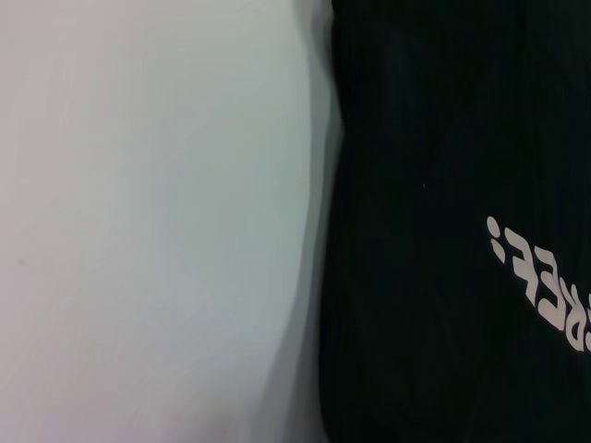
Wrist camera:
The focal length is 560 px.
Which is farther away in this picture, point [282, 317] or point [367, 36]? point [367, 36]
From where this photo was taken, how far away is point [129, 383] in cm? around 16.3 centimeters
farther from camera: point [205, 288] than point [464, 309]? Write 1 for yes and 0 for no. 0
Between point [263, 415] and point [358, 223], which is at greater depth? point [358, 223]
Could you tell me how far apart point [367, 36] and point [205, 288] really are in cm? around 15.0 centimeters
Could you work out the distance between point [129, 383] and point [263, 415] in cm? around 5.2 centimeters
